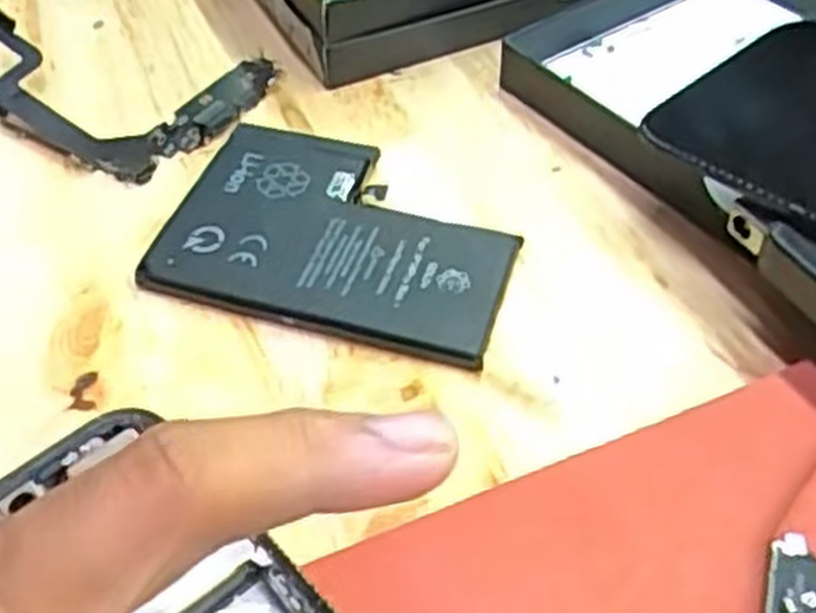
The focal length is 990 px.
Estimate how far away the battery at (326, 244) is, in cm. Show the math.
Endpoints: (182, 200), (509, 281)
Real size ≈ 8.7 cm
Size in the image = √((509 − 182)² + (281 − 200)²) = 337 px
Distance from the camera = focal length × real size ÷ size in the image = 990 × 8.7 ÷ 337 = 25.6 cm
